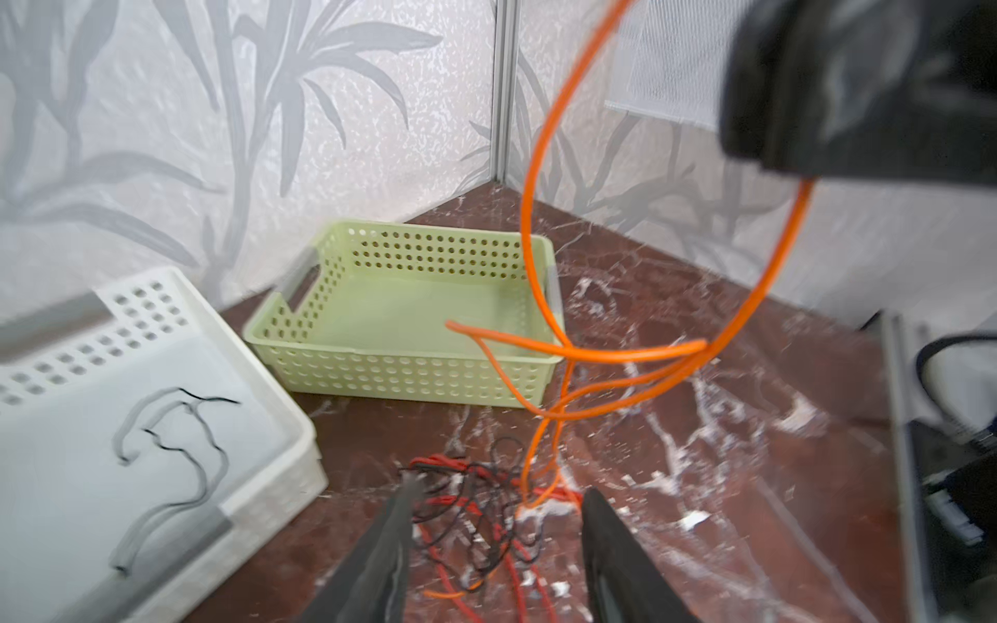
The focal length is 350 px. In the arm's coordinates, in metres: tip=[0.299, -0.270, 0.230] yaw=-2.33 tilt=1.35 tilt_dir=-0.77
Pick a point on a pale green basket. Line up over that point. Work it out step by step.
Pale green basket: at (365, 353)
Spot straight below the gripper: below the image
Gap right in the image ≈ -0.106 m
Gap up in the image ≈ 0.177 m
Image right, in the arm's axes = (cos(yaw), sin(yaw)) = (cos(-2.33), sin(-2.33)) = (-0.688, -0.725)
Image up, in the arm's axes = (-sin(yaw), cos(yaw)) = (0.725, -0.688)
Move = gap right * image right + gap up * image up = -0.106 * (-0.688, -0.725) + 0.177 * (0.725, -0.688) = (0.201, -0.045) m
New position = tip + move = (0.299, -0.270) + (0.201, -0.045) = (0.500, -0.315) m
Distance to move = sqrt(0.201^2 + (-0.045)^2) = 0.206 m
Lined up to begin with (within 0.02 m)? 0.206 >= 0.02, so no
